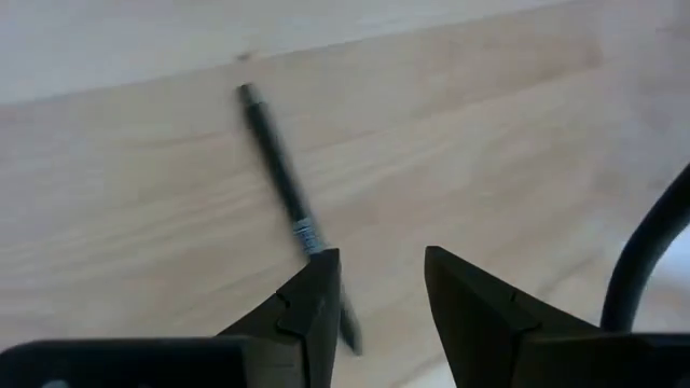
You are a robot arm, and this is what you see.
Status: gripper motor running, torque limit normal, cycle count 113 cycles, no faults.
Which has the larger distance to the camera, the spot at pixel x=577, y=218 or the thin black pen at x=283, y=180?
the spot at pixel x=577, y=218
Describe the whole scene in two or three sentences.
A dark pen lies at a slant on a pale, wood-grained surface. Two black gripper fingers reach in from the bottom edge, with one partly covering the pen. A curved black shape, like a cable or tube, shows at the right edge.
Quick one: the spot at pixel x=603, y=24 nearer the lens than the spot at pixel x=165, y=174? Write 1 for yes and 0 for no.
0
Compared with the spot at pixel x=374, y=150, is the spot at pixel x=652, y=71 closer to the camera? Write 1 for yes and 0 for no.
0
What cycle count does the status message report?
113 cycles
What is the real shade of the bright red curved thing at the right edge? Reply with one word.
Black
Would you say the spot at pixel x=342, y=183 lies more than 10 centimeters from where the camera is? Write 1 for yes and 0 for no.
1
